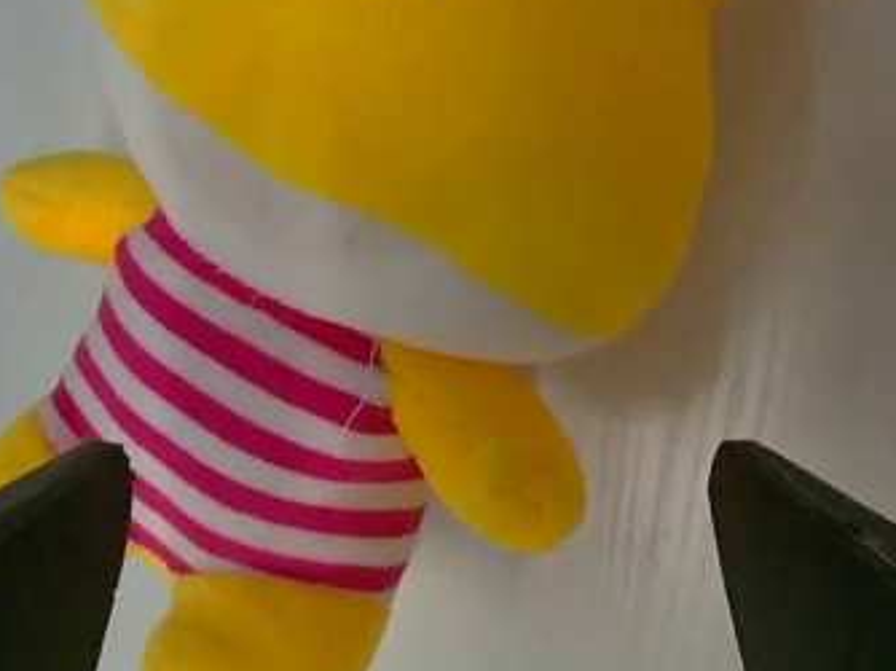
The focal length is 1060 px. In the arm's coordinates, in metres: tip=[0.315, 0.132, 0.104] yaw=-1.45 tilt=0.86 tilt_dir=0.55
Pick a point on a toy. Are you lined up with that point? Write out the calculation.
Toy: pixel (406, 1)
Where the gripper would land if it went straight down: (507, 416)
Error right in the picture ~ -0.002 m
Error up in the picture ~ 0.064 m
Picture right, in the arm's axes = (cos(yaw), sin(yaw)) = (cos(-1.45), sin(-1.45)) = (0.121, -0.993)
Picture up, in the arm's axes = (-sin(yaw), cos(yaw)) = (0.993, 0.121)
Move = error right * picture right + error up * picture up = -0.002 * (0.121, -0.993) + 0.064 * (0.993, 0.121) = (0.063, 0.010) m
New position = tip + move = (0.315, 0.132) + (0.063, 0.010) = (0.378, 0.142) m
Length of the move = sqrt(0.063**2 + 0.010**2) = 0.064 m
Lined up (within 0.02 m)? 0.064 >= 0.02, so no
